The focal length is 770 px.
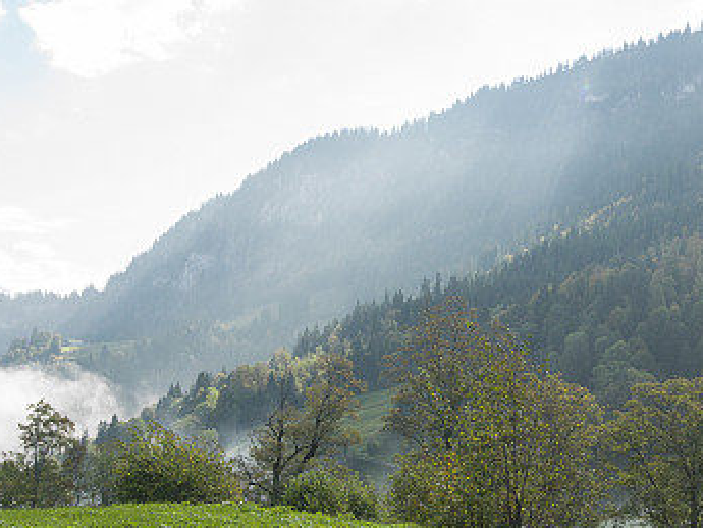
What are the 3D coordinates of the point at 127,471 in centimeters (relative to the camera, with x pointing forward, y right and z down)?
(5347, -1428, 1433)

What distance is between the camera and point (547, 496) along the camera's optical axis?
51.8m

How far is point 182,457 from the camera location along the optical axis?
182 feet

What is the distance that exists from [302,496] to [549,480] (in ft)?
56.1

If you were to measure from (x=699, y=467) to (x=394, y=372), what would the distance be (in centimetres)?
2624

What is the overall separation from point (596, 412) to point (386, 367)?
17.9m

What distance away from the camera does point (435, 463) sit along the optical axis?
54547 millimetres

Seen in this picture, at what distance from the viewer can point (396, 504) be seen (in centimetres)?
5959

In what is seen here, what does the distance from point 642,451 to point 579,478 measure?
1039 cm

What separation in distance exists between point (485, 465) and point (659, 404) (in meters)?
20.8

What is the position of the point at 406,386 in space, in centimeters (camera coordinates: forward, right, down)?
(6581, 504, 1113)

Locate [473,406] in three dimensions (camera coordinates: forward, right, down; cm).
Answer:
(5607, 930, 1114)

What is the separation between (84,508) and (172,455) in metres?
16.2

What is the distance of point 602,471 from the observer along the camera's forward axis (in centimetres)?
5596

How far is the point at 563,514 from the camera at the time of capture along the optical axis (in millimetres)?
52737

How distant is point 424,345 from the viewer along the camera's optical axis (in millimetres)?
63291

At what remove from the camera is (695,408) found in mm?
57385

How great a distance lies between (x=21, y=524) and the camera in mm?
31201
